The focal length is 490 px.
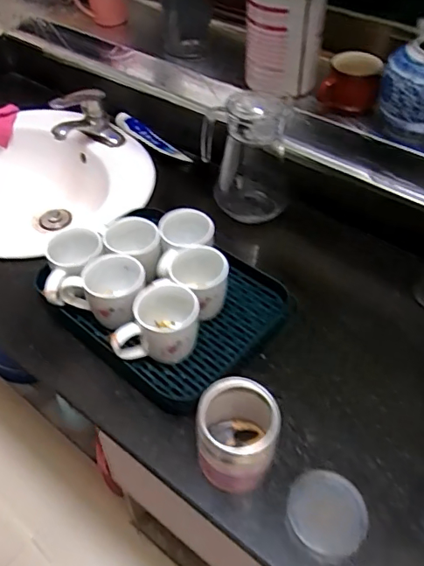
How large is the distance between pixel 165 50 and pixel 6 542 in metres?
1.111

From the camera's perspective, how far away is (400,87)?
0.689 metres

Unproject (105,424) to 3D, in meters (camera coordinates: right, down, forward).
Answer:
(-0.133, 0.177, 0.616)

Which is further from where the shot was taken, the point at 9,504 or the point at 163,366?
the point at 9,504

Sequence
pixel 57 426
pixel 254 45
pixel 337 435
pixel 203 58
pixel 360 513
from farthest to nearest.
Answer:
pixel 57 426 > pixel 203 58 > pixel 254 45 > pixel 337 435 > pixel 360 513

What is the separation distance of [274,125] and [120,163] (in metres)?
0.389

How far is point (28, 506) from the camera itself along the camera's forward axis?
1.175m

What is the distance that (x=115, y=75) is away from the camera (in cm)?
103.1

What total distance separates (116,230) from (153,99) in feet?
1.297

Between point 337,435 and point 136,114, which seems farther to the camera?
point 136,114

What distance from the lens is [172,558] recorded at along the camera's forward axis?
113.2cm

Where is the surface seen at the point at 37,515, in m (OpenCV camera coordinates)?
(-0.412, 0.547, 1.164)

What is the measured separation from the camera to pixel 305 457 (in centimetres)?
58.7

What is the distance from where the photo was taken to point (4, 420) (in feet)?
4.408

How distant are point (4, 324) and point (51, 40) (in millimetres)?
710

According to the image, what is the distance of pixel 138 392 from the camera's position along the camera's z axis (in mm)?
637

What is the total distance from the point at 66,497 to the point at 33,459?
0.137 m

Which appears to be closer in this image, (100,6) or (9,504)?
(100,6)

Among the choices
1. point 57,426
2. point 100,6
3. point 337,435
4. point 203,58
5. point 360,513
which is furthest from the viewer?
point 57,426

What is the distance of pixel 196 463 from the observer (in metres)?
0.582

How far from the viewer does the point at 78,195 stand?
105.3 centimetres

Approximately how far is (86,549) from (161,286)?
0.810 metres

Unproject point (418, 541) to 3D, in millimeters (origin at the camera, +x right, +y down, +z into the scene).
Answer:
(221, 277, 525)
